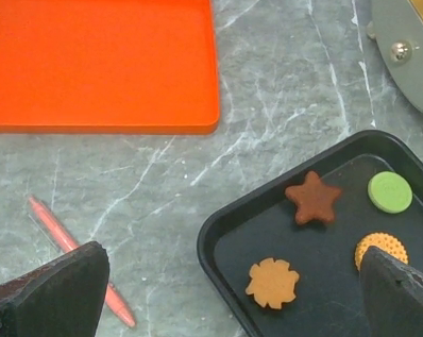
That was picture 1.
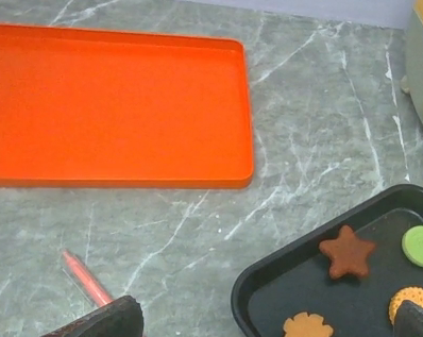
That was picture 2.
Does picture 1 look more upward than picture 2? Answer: no
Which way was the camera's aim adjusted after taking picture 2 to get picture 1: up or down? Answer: down
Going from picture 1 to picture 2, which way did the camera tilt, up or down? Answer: up
